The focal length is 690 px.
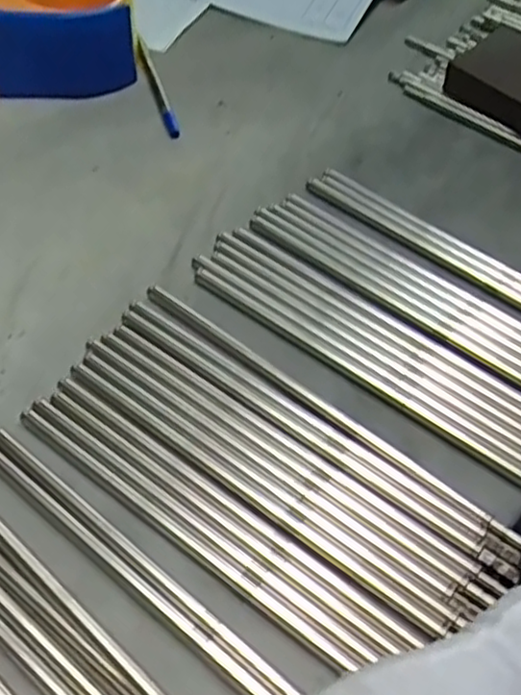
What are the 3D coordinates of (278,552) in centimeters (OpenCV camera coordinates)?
(0.8, 8.9, 29.7)

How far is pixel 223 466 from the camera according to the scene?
32.3 centimetres

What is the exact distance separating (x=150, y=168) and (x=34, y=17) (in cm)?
13.4

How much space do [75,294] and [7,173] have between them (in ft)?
0.429

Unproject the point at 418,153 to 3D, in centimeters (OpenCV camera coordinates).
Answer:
(11.3, -13.8, 48.9)

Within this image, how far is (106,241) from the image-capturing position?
42.7 centimetres

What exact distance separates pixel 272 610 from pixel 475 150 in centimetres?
36.4

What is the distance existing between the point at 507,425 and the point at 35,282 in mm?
271

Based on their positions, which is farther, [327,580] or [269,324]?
[269,324]

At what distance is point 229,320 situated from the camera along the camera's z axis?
0.381m

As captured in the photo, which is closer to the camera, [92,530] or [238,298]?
[92,530]

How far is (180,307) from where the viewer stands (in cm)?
38.5

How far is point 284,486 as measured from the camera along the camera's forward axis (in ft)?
1.038

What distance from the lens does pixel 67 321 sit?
0.379 meters

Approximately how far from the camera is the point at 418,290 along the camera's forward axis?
15.75 inches

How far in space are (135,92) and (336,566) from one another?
15.54 inches

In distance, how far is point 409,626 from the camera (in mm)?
279

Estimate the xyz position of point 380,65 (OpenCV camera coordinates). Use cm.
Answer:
(9.8, -23.0, 56.2)

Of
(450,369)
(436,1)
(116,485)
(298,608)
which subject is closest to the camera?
(298,608)

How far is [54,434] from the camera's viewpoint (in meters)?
0.334

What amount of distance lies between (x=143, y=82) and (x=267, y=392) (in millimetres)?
310

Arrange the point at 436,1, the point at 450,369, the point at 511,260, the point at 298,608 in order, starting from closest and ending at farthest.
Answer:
the point at 298,608, the point at 450,369, the point at 511,260, the point at 436,1

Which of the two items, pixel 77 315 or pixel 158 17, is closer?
pixel 77 315
